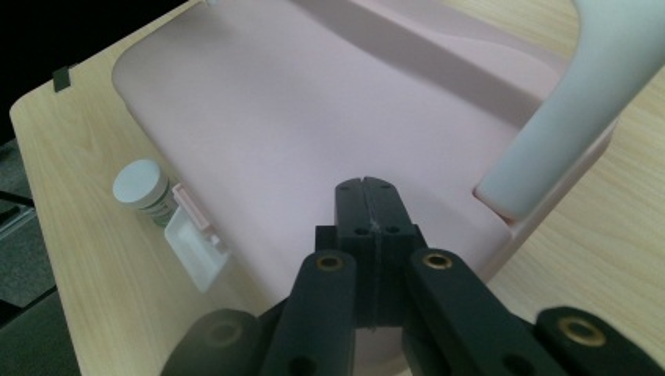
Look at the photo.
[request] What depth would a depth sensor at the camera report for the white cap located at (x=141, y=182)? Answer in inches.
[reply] 10.6 inches
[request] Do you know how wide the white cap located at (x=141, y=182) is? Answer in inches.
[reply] 1.5 inches
